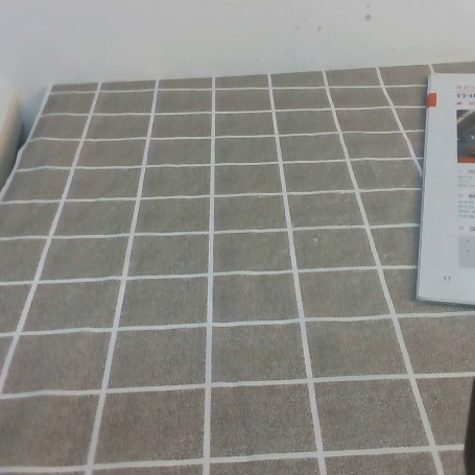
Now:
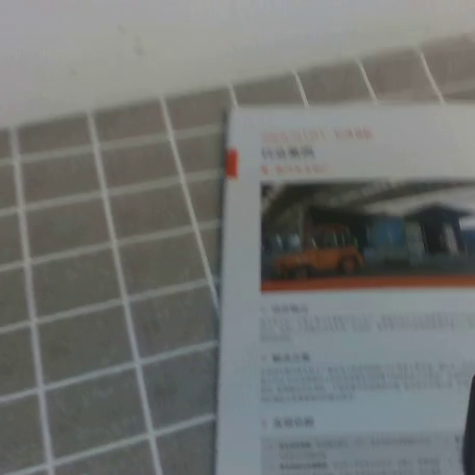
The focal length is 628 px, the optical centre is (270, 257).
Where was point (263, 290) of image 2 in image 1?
[459, 161]
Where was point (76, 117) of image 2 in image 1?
[314, 72]
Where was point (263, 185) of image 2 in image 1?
[458, 110]
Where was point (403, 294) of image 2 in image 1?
out of view
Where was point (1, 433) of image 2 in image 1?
[256, 212]
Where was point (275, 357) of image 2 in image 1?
[470, 195]
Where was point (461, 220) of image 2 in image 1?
out of view
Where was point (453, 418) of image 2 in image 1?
out of view
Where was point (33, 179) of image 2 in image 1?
[280, 99]
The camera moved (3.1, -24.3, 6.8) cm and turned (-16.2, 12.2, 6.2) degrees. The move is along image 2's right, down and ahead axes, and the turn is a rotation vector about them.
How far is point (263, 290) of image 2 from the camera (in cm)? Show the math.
Match in image 1: (459, 161)
Lens distortion: small
Corrected for the turn = (459, 161) rotated by (16.2, -12.2, -6.2) degrees = (308, -41)
Shift in y = -41 - 290 = -331 px
Pixels from centre = -41 - 257 = -298 px
Depth = (focal length * move down - pixels from centre * move ahead) / shift = (628 * (-24.3) - (-298) * 6.8) / (-331) = (-15260.4 - (-2026.4)) / (-331) = -13234 / (-331) = 40.0 cm
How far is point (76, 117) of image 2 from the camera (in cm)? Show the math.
Match in image 1: (314, 72)
Lens distortion: small
Corrected for the turn = (314, 72) rotated by (16.2, -12.2, -6.2) degrees = (141, -146)
Shift in y = -146 - 117 = -263 px
Pixels from centre = -146 - 257 = -403 px
Depth = (focal length * move down - pixels from centre * move ahead) / shift = (628 * (-24.3) - (-403) * 6.8) / (-263) = (-15260.4 - (-2740.4)) / (-263) = -12520 / (-263) = 47.6 cm
